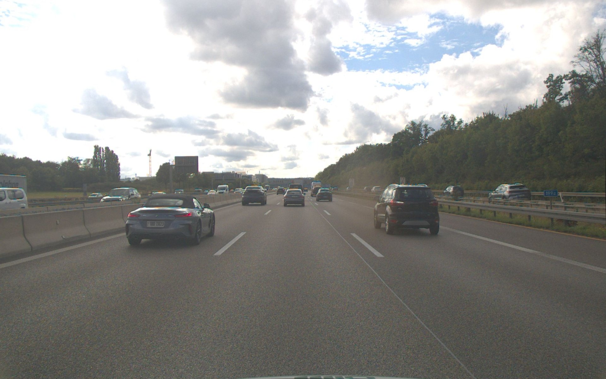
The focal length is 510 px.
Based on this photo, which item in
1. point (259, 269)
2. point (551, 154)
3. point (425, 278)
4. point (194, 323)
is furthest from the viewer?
point (551, 154)

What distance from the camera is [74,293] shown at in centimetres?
747

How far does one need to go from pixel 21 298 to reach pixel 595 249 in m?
12.4

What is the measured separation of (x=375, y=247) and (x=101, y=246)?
711cm

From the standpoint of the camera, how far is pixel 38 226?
12.9 metres

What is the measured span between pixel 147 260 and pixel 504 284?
7.13 metres

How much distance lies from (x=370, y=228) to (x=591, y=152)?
119 ft

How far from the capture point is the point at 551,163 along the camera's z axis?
55067mm

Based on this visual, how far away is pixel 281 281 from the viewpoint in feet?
27.8

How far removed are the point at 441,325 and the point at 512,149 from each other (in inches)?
2470

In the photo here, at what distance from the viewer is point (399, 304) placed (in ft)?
22.0

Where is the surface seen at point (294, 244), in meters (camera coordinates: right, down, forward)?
(-0.37, 1.50, 13.90)

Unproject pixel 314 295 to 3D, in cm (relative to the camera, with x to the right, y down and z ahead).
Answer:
(10, 149, 736)

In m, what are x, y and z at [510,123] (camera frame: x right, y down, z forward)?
(27.80, -8.28, 69.91)

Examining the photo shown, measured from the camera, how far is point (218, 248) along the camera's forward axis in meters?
12.9

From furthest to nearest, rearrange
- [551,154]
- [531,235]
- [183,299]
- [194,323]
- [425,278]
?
[551,154] → [531,235] → [425,278] → [183,299] → [194,323]

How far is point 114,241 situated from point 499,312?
8251mm

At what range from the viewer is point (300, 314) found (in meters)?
6.24

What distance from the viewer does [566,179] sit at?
4525 cm

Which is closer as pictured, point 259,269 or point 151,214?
point 259,269

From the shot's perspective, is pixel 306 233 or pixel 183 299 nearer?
pixel 183 299

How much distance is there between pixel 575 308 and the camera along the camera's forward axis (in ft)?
21.5

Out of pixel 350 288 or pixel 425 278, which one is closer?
pixel 350 288
